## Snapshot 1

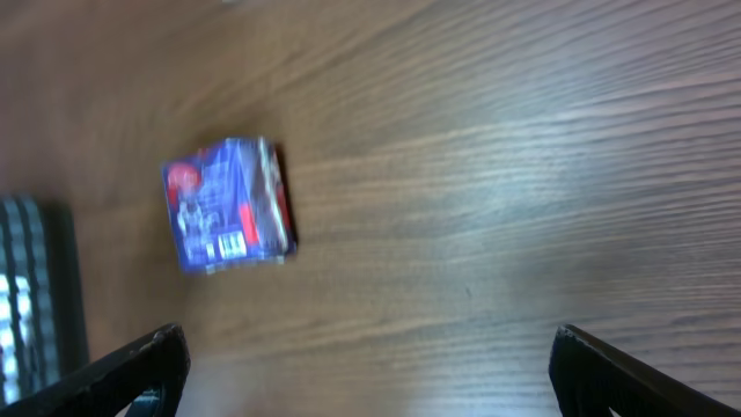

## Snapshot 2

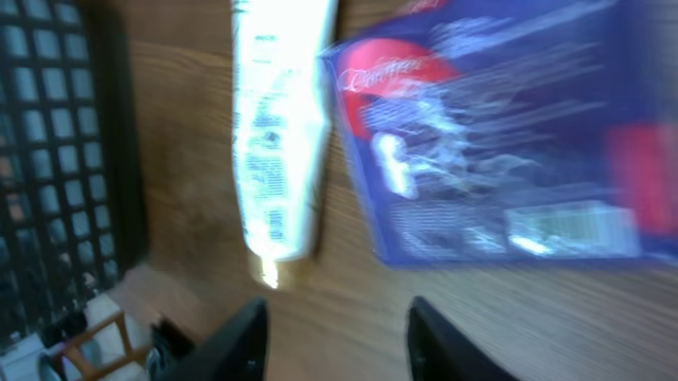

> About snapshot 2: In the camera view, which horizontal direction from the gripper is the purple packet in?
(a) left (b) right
(b)
